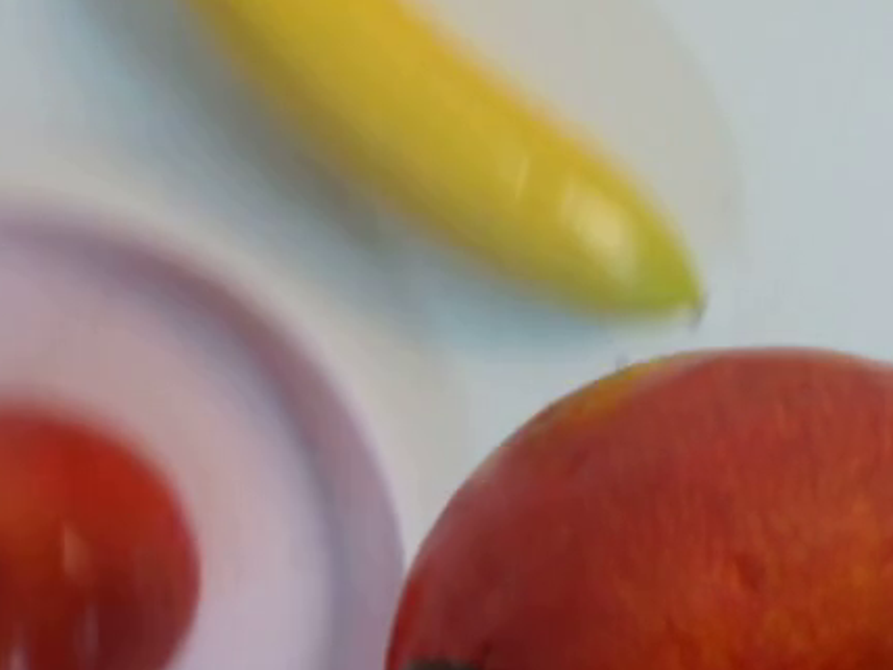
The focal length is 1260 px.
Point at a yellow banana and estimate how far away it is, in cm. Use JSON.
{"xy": [399, 105], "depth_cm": 25.7}
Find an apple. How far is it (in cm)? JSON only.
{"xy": [733, 585], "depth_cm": 10.3}
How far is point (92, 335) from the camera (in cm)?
29.1
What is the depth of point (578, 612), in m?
0.11
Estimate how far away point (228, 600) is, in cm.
29.9
